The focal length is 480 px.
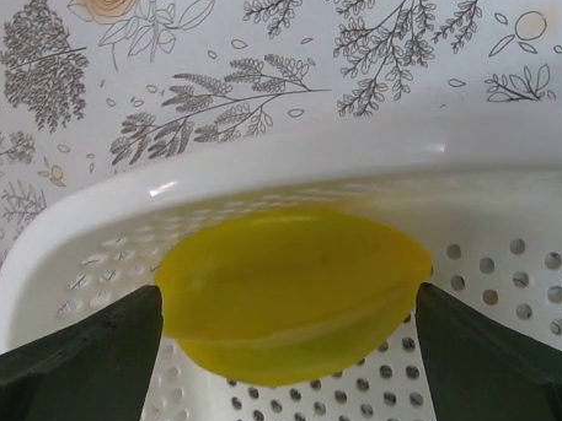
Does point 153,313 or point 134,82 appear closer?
point 153,313

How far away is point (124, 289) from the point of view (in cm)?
18.6

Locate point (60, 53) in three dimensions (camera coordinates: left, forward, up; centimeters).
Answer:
(10.7, 24.0, 7.6)

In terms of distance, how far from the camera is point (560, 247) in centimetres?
15.8

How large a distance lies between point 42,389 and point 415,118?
3.21 inches

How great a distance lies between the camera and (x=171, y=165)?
11.6cm

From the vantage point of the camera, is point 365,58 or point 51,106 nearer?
point 365,58

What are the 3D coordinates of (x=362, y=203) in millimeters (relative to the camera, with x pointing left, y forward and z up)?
(-28, 167, 2)

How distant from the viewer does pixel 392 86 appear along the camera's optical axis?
0.580ft

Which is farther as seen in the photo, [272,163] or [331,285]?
[331,285]

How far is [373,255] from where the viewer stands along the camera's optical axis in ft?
0.491

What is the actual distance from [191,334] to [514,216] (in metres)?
0.115

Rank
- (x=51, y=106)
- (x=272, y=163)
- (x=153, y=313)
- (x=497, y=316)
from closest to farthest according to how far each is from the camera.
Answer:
(x=272, y=163) < (x=153, y=313) < (x=497, y=316) < (x=51, y=106)

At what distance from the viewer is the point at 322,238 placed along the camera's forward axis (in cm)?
15.2

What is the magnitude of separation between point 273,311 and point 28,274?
74 millimetres

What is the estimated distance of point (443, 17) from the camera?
16.6cm

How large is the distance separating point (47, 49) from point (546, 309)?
0.818 feet

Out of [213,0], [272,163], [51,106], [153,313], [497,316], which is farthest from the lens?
[51,106]

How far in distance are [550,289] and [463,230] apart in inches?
1.41

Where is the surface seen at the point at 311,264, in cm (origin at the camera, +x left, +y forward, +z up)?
(-1.0, 15.1, -1.7)

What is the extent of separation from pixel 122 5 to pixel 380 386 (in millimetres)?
199

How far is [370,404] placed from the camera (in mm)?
196

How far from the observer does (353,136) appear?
3.80 inches
